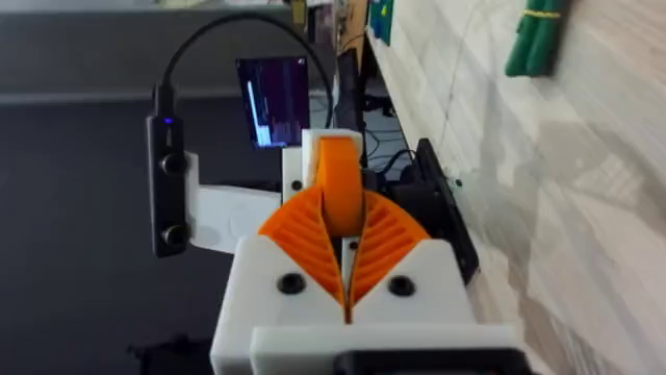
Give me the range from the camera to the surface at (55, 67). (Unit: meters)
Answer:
3.12
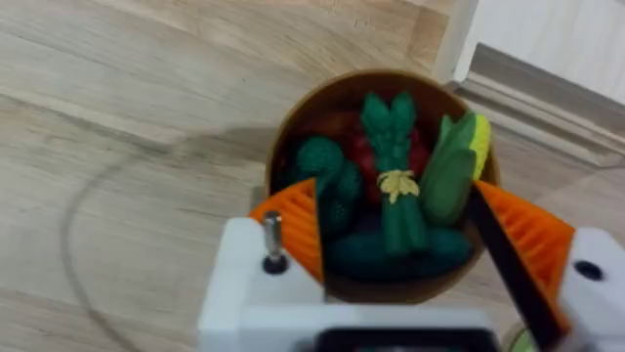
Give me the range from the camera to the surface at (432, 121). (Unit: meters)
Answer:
0.24
